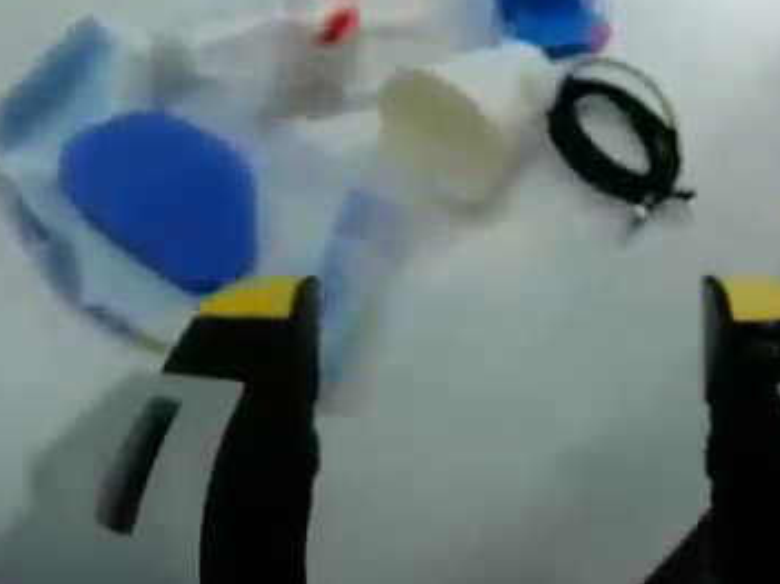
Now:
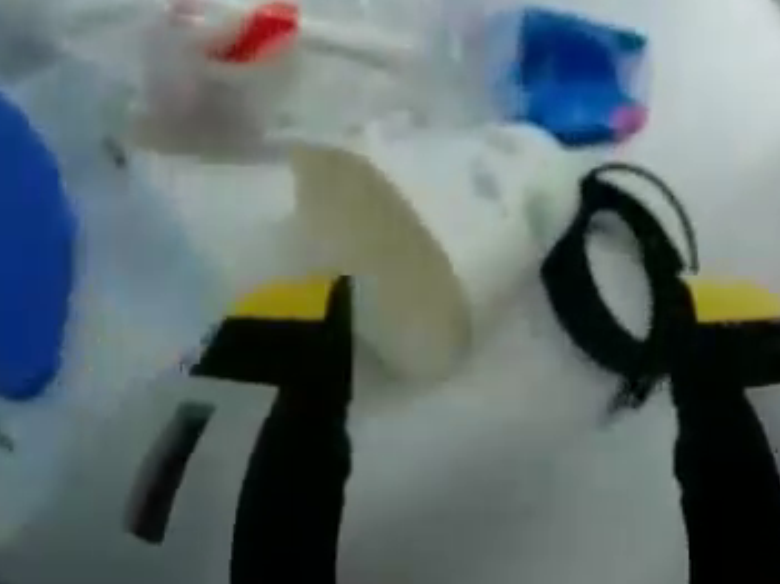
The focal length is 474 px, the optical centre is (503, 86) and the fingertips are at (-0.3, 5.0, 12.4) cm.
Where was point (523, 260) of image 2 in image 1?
[532, 131]
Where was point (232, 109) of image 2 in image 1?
[328, 80]
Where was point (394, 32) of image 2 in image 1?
[407, 10]
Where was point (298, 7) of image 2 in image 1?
[356, 7]
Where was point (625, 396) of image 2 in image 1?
[635, 215]
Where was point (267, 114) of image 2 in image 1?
[347, 79]
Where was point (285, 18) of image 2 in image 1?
[350, 15]
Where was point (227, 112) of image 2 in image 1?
[326, 82]
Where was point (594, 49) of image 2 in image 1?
out of view
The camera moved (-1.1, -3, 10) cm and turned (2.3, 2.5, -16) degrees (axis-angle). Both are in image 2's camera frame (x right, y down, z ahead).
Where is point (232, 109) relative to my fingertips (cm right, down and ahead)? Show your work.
Match in image 1: (328, 80)
Lens distortion: too large to triangulate
Estimated depth ~ 13.8 cm
Right of the camera ~ -9.0 cm
Down from the camera ~ 0.8 cm
Offset = (right, down, depth) - fingertips = (-9.0, 0.8, 13.8) - (-0.3, 5.0, 12.4) = (-8.7, -4.2, 1.4) cm
Would closing now pinch that exact spot? no
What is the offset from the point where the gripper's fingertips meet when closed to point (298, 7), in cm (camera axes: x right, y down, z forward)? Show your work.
Match in image 1: (356, 7)
Lens distortion: too large to triangulate
Estimated depth ~ 13.7 cm
Right of the camera ~ -6.4 cm
Down from the camera ~ -2.4 cm
Offset = (right, down, depth) - fingertips = (-6.4, -2.4, 13.7) - (-0.3, 5.0, 12.4) = (-6.1, -7.4, 1.3) cm
Would closing now pinch that exact spot? no
